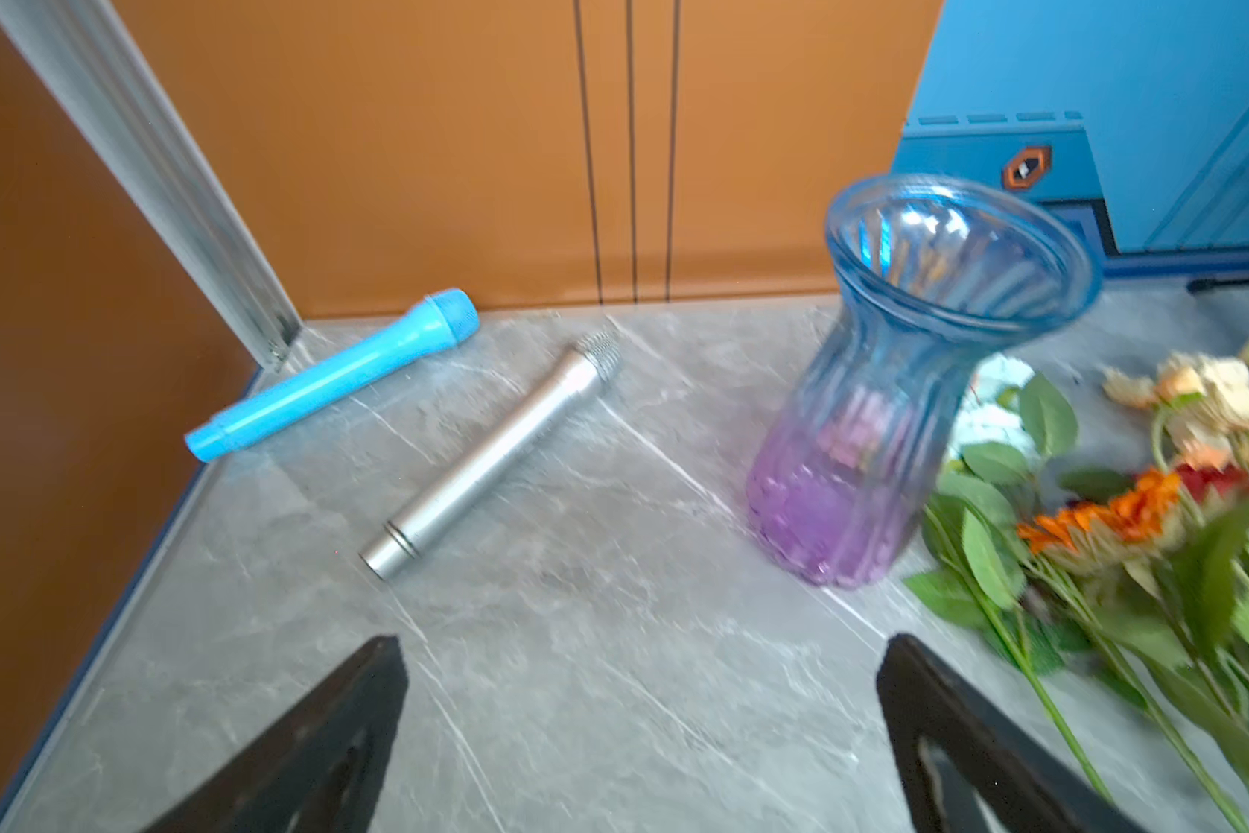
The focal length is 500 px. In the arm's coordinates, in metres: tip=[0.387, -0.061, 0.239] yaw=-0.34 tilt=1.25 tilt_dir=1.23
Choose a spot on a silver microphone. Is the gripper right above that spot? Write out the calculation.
Silver microphone: pixel (489, 457)
Going straight down, the gripper lands at: (641, 816)
Offset right in the image ≈ -0.112 m
Offset up in the image ≈ 0.186 m
Image right, in the arm's axes = (cos(yaw), sin(yaw)) = (cos(-0.34), sin(-0.34)) = (0.943, -0.333)
Image up, in the arm's axes = (-sin(yaw), cos(yaw)) = (0.333, 0.943)
Move = offset right * image right + offset up * image up = -0.112 * (0.943, -0.333) + 0.186 * (0.333, 0.943) = (-0.044, 0.213) m
New position = tip + move = (0.387, -0.061) + (-0.044, 0.213) = (0.343, 0.152) m
Distance to move = sqrt((-0.044)^2 + 0.213^2) = 0.217 m
Lined up (within 0.02 m)? 0.217 >= 0.02, so no
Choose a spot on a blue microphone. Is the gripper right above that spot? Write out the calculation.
Blue microphone: pixel (334, 376)
Going straight down, the gripper lands at: (641, 816)
Offset right in the image ≈ -0.259 m
Offset up in the image ≈ 0.266 m
Image right, in the arm's axes = (cos(yaw), sin(yaw)) = (cos(-0.34), sin(-0.34)) = (0.943, -0.333)
Image up, in the arm's axes = (-sin(yaw), cos(yaw)) = (0.333, 0.943)
Move = offset right * image right + offset up * image up = -0.259 * (0.943, -0.333) + 0.266 * (0.333, 0.943) = (-0.156, 0.337) m
New position = tip + move = (0.387, -0.061) + (-0.156, 0.337) = (0.231, 0.276) m
Distance to move = sqrt((-0.156)^2 + 0.337^2) = 0.371 m
Lined up (within 0.02 m)? 0.371 >= 0.02, so no
